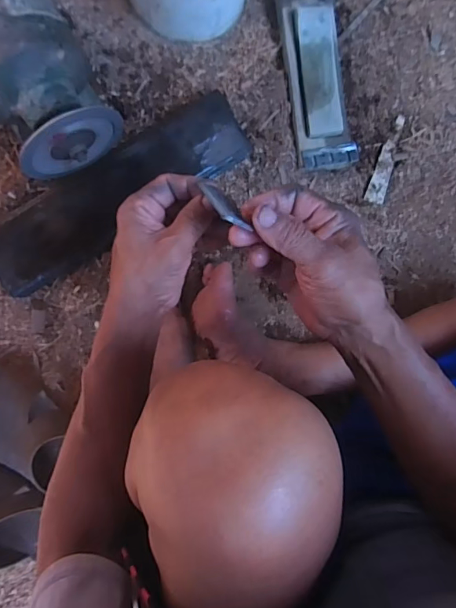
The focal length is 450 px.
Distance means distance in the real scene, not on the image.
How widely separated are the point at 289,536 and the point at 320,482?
0.098 feet

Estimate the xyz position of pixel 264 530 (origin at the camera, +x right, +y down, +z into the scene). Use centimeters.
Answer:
(1.8, 10.9, 21.1)

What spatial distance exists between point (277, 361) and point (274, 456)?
1.278 feet

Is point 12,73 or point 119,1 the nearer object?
point 12,73

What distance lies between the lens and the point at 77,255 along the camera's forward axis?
630 mm

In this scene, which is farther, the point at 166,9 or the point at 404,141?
the point at 404,141

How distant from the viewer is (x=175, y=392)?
0.840 feet

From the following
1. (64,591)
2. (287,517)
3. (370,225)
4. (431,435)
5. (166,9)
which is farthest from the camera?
(370,225)

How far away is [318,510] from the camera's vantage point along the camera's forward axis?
226 millimetres

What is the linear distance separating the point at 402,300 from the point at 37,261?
0.529 m

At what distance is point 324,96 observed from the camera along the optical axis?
0.639 metres

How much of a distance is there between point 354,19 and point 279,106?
0.192 m

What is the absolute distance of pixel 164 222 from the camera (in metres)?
0.399

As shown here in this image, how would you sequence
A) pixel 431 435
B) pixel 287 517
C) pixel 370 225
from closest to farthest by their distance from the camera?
pixel 287 517 → pixel 431 435 → pixel 370 225

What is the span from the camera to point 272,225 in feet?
1.033

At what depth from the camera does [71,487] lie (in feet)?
1.241

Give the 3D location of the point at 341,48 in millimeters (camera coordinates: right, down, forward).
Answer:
(177, -392, 691)

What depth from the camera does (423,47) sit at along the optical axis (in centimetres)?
70.9

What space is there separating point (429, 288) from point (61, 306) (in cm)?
54.8

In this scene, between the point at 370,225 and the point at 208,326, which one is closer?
the point at 208,326

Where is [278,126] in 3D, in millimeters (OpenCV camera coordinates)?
(76, -256, 655)

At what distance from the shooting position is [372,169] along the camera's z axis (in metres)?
0.683

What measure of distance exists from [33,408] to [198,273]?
0.283 metres
